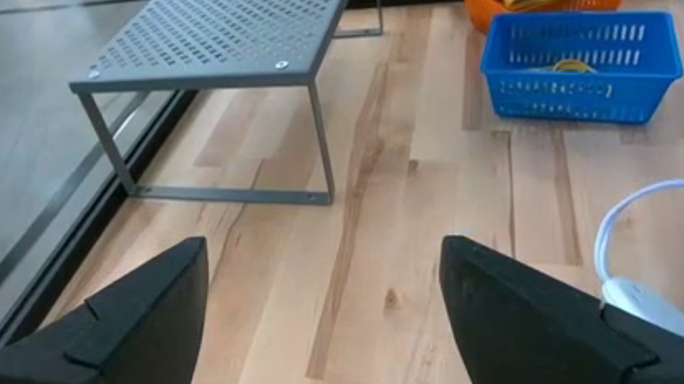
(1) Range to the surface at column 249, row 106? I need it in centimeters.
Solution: 60.4 cm, roughly.
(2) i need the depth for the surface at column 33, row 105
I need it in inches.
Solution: Looks like 96.6 in.
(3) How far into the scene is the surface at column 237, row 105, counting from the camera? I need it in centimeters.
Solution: Estimated at 61.1 cm.
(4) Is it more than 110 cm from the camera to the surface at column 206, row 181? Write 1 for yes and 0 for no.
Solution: 0
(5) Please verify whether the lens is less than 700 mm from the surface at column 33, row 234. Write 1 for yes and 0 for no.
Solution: 0
